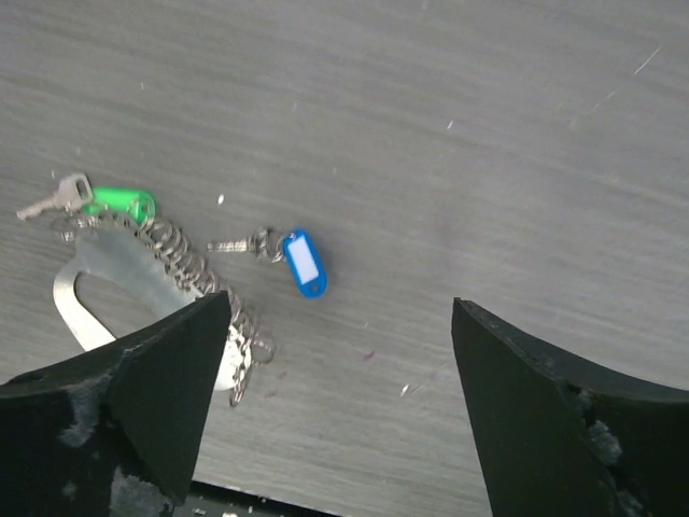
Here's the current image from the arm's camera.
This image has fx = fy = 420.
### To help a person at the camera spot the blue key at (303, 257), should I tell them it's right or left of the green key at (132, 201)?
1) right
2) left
1

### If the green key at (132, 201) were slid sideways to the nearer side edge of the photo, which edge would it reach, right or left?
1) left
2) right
1

